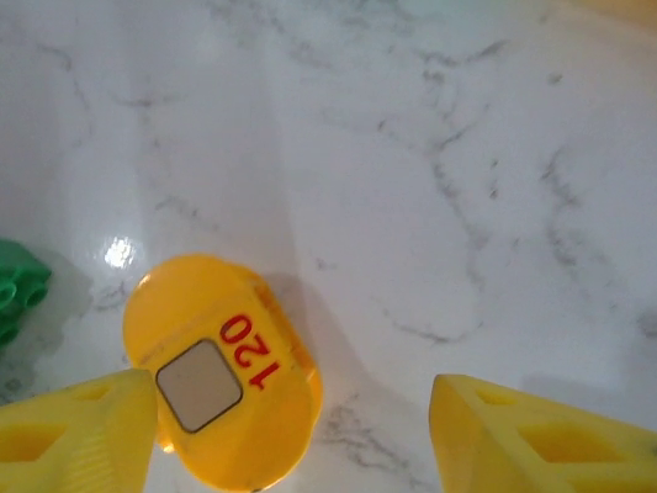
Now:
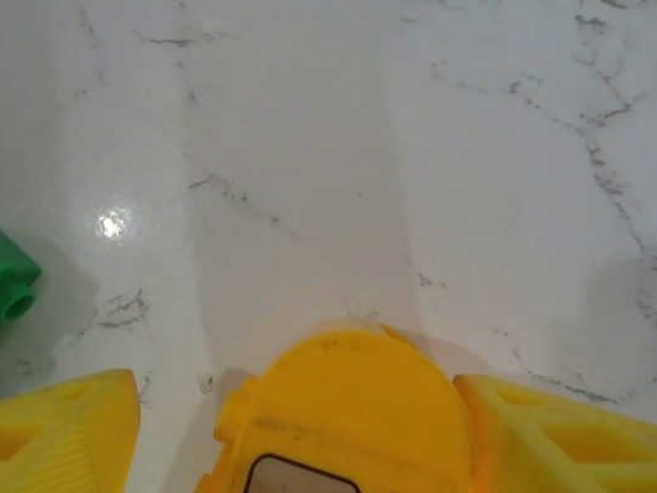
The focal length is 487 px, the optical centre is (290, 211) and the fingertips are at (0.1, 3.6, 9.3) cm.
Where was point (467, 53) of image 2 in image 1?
[348, 102]
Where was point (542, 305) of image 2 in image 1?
[403, 277]
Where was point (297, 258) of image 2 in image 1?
[232, 253]
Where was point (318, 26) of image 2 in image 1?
[243, 87]
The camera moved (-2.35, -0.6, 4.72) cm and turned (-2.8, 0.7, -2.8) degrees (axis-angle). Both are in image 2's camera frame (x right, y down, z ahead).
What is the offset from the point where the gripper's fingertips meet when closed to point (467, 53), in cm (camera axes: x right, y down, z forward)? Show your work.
Same point in image 1: (348, 102)
Lens distortion: small
Corrected for the turn = (348, 102) rotated by (2.8, -0.7, 2.8) degrees = (349, 80)
Parallax in x = 349 - 467 = -118 px
Pixels from centre = 349 - 290 = 59 px
Depth = (focal length * move right - pixels from centre * move ahead) / parallax = (487 * (-2.35) - 59 * 4.72) / (-118) = (-1144.45 - 278.48) / (-118) = -1422.93 / (-118) = 12.1 cm
Right of the camera = (x - centre x) * depth / focal length = (467 - 290) * 12.1 / 487 = 4.4 cm
Down from the camera = (y - centre y) * depth / focal length = (53 - 211) * 12.1 / 487 = -3.9 cm
From the fingertips = (right, down, depth) - fingertips = (4.4, -3.9, 12.1) - (0.1, 3.6, 9.3) = (4.3, -7.5, 2.8) cm
Is that point where the fingertips would close? no
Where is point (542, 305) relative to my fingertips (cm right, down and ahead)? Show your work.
Same point in image 1: (403, 277)
Lens distortion: small
Corrected for the turn = (403, 277) rotated by (2.8, -0.7, 2.8) degrees = (393, 258)
Parallax in x = 393 - 542 = -149 px
Pixels from centre = 393 - 290 = 103 px
Depth = (focal length * move right - pixels from centre * move ahead) / parallax = (487 * (-2.35) - 103 * 4.72) / (-149) = (-1144.45 - 486.16) / (-149) = -1630.61 / (-149) = 10.9 cm
Right of the camera = (x - centre x) * depth / focal length = (542 - 290) * 10.9 / 487 = 5.6 cm
Down from the camera = (y - centre y) * depth / focal length = (305 - 211) * 10.9 / 487 = 2.1 cm
From the fingertips = (right, down, depth) - fingertips = (5.6, 2.1, 10.9) - (0.1, 3.6, 9.3) = (5.5, -1.5, 1.6) cm
Is that point where the fingertips would close? no
